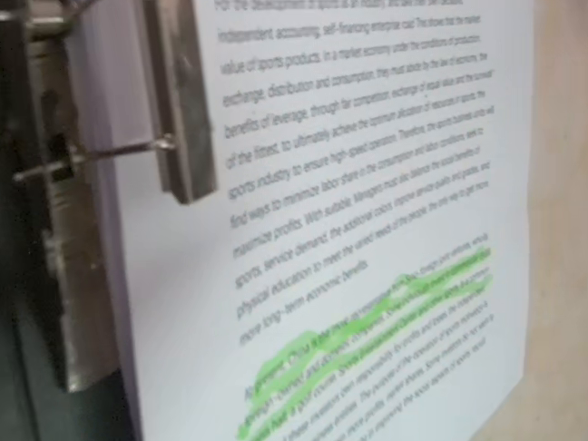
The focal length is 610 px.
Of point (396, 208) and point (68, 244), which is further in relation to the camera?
point (396, 208)

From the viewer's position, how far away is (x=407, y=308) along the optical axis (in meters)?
0.216

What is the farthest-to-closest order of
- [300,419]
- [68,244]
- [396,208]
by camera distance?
[396,208] > [300,419] > [68,244]

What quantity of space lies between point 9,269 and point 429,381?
17.2 cm

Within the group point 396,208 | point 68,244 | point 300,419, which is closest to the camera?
point 68,244

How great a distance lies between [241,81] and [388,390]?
0.384ft

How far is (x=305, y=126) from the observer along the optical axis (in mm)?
158

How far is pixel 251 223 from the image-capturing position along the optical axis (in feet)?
0.482

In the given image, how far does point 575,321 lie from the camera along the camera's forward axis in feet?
1.251

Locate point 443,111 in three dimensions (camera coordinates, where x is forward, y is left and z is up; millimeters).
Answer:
(222, -50, 37)

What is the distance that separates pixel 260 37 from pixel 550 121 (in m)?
0.220

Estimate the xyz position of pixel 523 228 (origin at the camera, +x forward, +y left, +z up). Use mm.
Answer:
(299, -100, -1)

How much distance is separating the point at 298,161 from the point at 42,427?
84 mm

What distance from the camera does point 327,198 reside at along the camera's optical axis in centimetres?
17.1

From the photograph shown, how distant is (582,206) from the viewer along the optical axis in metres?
0.374

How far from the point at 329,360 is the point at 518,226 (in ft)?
0.483

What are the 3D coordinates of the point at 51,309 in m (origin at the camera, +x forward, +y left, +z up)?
(0.109, 0.045, -0.015)

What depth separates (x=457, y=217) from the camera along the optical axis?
0.240 m

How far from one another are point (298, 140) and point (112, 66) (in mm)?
60

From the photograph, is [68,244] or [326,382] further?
[326,382]

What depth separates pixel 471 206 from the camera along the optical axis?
251 mm

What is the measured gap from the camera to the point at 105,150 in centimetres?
11.0
